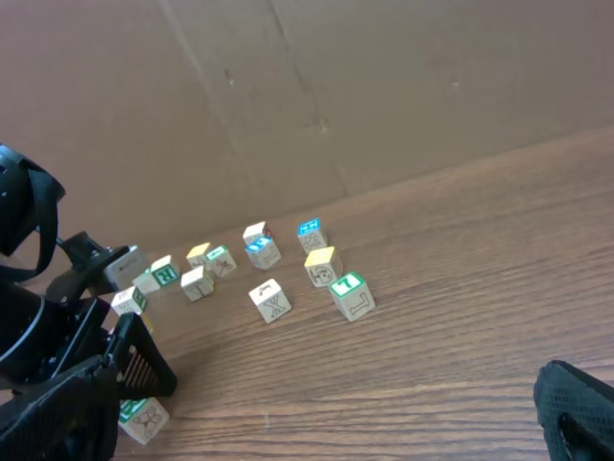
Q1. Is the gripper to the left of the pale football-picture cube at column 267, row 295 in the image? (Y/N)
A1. N.

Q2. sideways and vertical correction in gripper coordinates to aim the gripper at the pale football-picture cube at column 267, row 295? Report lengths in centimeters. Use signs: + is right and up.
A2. [-7.6, -17.1]

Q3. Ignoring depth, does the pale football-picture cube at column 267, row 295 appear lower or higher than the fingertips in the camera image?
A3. Higher.

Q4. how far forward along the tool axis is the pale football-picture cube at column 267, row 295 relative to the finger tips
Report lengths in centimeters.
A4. 29.3

